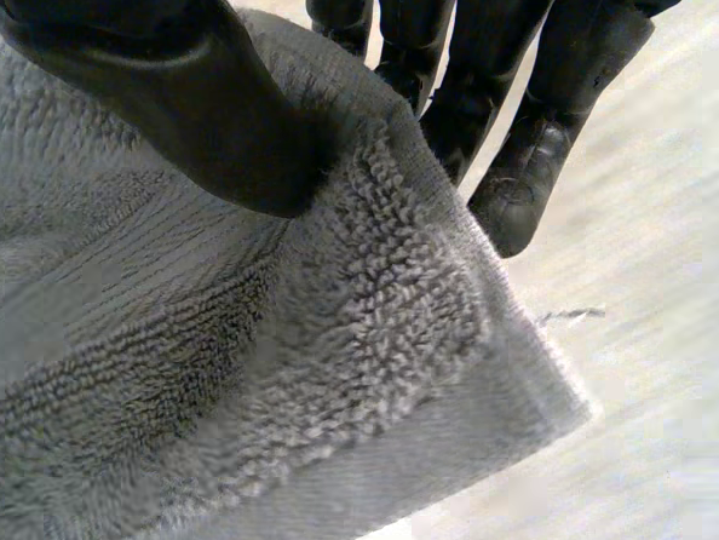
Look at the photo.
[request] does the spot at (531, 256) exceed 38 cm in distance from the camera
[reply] Yes.
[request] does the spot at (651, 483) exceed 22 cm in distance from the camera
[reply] Yes.
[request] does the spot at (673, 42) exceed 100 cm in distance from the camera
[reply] No.
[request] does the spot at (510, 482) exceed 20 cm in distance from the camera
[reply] Yes.
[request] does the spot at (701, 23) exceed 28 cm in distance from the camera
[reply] Yes.
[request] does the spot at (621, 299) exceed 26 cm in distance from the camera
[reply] Yes.
